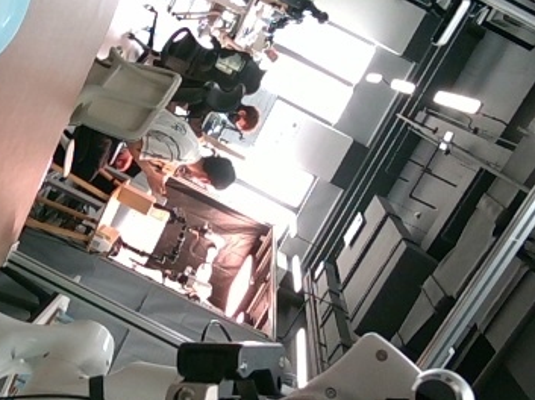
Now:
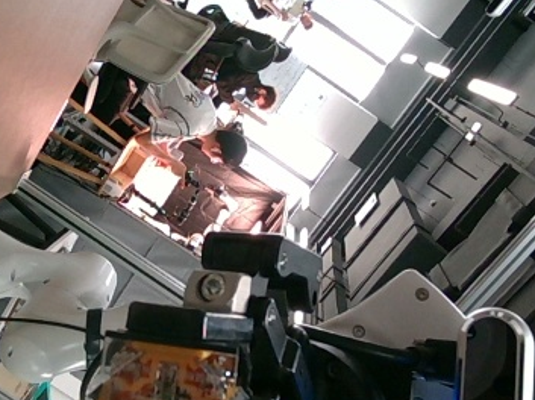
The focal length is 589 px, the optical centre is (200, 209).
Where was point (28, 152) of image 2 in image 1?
[13, 225]
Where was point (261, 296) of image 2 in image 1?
[228, 397]
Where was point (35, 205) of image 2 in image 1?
[25, 273]
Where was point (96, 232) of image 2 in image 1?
[88, 294]
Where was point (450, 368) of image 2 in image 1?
out of view
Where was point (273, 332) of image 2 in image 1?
out of view
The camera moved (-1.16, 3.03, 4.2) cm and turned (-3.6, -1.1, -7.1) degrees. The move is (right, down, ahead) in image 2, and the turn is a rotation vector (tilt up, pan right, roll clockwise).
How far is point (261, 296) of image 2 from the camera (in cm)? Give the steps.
In image 1: (228, 397)
Lens distortion: small
With the camera's turn undone = (228, 397) rotated by (3.6, 1.1, 7.1) degrees = (218, 360)
Shift in y = 360 - 296 = 64 px
Pixels from centre = 360 - 209 = 151 px
Depth = (focal length × move down - pixels from centre × move ahead) / shift = (589 × 3.03 - 151 × 4.2) / 64 = (1784.67 - 634.2) / 64 = 1150.47 / 64 = 18.0 cm
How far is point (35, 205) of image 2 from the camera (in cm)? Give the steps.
In image 1: (25, 273)
Lens distortion: small
With the camera's turn undone = (25, 273) rotated by (3.6, 1.1, 7.1) degrees = (34, 214)
Shift in y = 214 - 205 = 9 px, too small to triangulate
Estimated depth ≈ 155.1 cm
